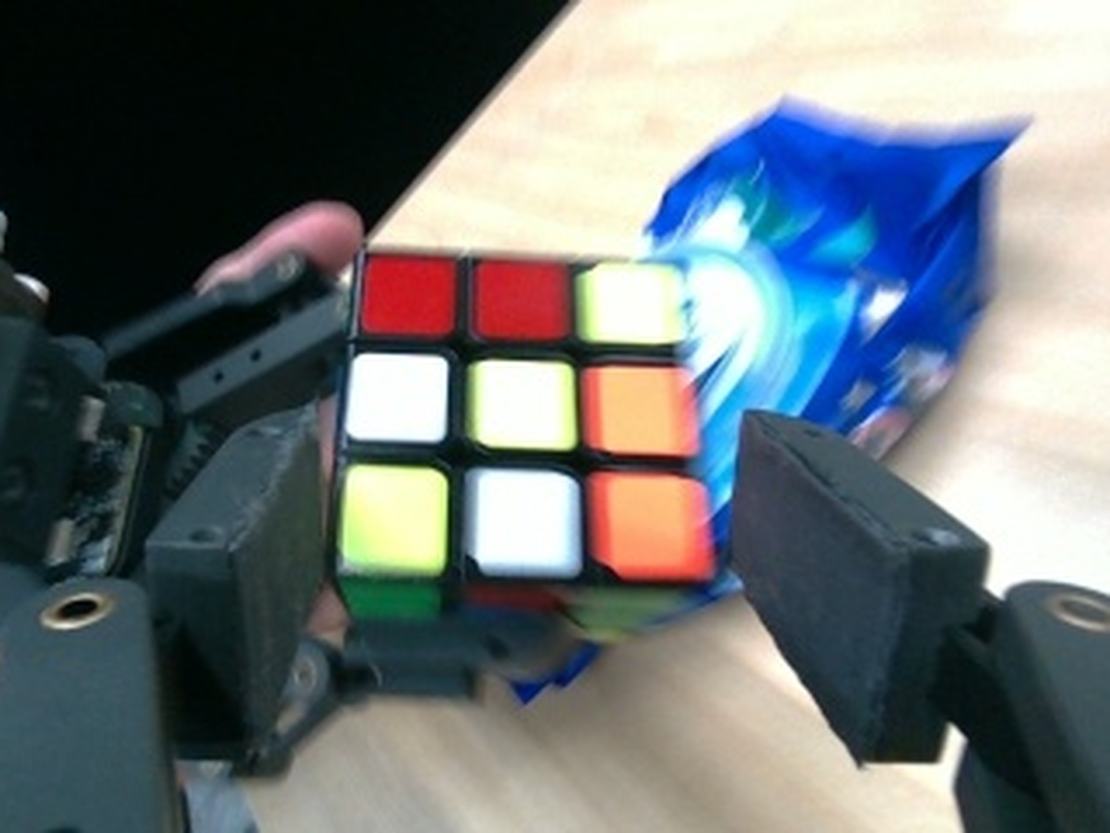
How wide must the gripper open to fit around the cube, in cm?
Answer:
5.7 centimetres
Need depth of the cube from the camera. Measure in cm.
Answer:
12.0 centimetres
